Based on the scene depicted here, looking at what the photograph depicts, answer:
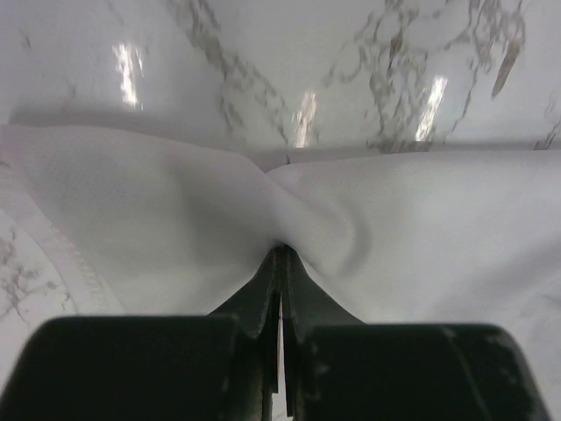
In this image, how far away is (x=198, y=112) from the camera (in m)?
0.114

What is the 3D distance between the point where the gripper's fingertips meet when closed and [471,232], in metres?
0.087

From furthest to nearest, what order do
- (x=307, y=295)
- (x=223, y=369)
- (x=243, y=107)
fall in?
1. (x=243, y=107)
2. (x=307, y=295)
3. (x=223, y=369)

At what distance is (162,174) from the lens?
4.53 inches

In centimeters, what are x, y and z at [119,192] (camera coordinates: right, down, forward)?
(-5.6, -0.7, 11.6)

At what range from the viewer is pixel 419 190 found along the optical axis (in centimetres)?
13.9

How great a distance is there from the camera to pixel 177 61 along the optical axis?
0.343 feet

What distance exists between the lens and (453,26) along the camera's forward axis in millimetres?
117

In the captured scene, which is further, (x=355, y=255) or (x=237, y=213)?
(x=355, y=255)

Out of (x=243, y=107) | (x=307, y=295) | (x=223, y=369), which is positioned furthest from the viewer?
(x=243, y=107)

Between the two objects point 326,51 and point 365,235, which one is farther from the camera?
point 365,235

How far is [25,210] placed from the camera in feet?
0.384

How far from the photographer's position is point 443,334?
0.034 meters

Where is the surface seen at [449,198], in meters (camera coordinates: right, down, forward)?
(0.069, -0.006, 0.144)

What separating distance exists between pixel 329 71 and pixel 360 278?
0.297 ft

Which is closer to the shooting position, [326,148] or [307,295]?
[307,295]

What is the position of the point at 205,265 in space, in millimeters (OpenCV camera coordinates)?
(-32, 21, 138)

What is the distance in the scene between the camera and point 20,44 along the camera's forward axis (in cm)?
9.4

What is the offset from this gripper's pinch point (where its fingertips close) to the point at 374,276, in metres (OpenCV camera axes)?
(0.043, 0.011, 0.009)

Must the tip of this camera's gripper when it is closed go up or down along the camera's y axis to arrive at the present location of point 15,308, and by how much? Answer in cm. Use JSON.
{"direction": "down", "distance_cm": 2.1}

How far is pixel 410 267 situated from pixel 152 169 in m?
0.119

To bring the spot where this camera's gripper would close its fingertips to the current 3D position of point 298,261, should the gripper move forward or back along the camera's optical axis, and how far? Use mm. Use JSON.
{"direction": "back", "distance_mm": 22}

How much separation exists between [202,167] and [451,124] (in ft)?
0.326

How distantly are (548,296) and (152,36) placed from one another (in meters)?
0.233

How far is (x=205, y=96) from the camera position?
0.112 meters

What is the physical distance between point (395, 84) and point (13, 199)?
13.8cm

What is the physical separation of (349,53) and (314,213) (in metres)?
0.058
